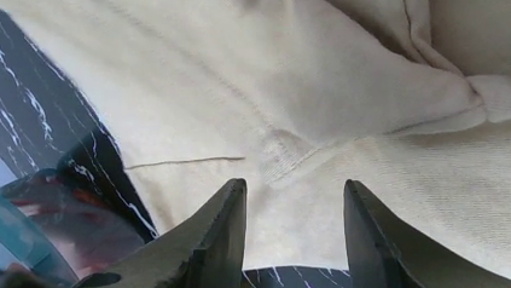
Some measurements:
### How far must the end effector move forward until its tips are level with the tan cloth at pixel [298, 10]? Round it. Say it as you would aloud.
Four centimetres

